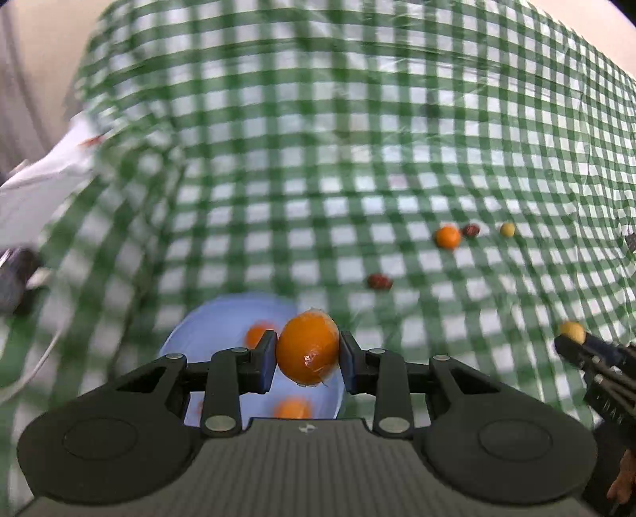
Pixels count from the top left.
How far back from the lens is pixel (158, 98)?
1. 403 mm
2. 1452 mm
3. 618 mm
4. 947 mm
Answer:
1
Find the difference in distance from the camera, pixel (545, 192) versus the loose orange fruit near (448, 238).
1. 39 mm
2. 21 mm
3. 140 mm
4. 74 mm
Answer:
4
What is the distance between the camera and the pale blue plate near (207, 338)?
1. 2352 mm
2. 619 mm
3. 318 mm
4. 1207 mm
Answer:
3
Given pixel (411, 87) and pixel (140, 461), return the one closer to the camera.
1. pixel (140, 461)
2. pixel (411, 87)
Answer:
1
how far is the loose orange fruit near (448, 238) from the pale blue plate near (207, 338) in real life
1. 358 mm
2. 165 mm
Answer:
1
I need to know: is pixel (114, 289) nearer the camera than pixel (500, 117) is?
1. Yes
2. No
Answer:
1
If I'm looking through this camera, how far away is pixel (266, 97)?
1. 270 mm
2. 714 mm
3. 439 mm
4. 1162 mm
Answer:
3
